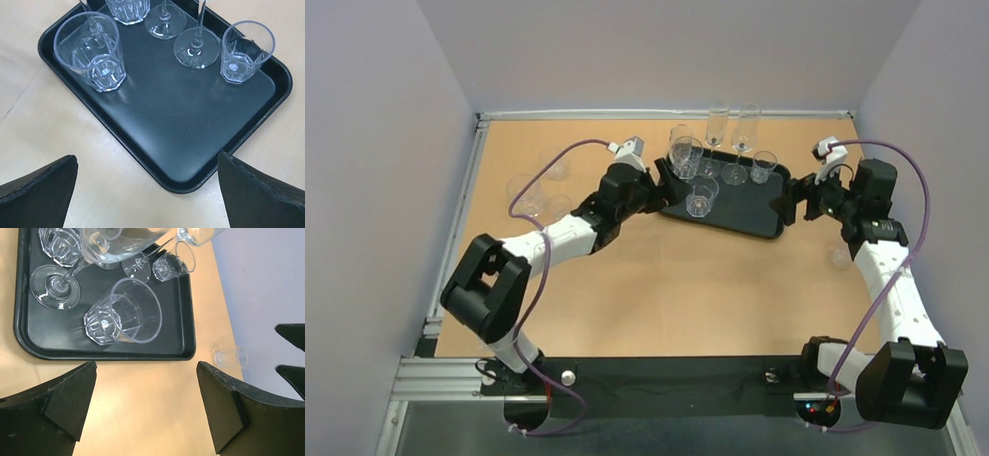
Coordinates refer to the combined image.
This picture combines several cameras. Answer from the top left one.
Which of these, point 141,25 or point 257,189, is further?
point 141,25

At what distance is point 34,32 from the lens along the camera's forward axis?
433 millimetres

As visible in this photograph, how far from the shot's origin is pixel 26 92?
0.397 metres

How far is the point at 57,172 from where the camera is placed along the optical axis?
11.9 cm

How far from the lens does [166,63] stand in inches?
15.20

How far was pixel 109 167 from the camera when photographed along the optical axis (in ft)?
1.127

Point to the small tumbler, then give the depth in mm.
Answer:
(245, 51), 353 mm

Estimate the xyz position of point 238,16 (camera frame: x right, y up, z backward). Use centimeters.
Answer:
(13.9, 15.7, -39.9)

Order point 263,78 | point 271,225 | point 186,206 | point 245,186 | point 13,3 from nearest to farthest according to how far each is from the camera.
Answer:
point 271,225
point 245,186
point 186,206
point 263,78
point 13,3

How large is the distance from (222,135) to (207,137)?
0.022 meters

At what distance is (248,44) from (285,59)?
0.249ft

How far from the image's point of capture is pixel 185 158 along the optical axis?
33.5cm

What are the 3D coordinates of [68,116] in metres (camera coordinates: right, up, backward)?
(-0.130, -0.004, -0.376)

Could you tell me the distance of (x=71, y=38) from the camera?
334 millimetres

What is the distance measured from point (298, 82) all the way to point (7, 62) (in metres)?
0.467

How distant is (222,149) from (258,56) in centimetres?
13.6

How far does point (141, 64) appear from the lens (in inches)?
15.35
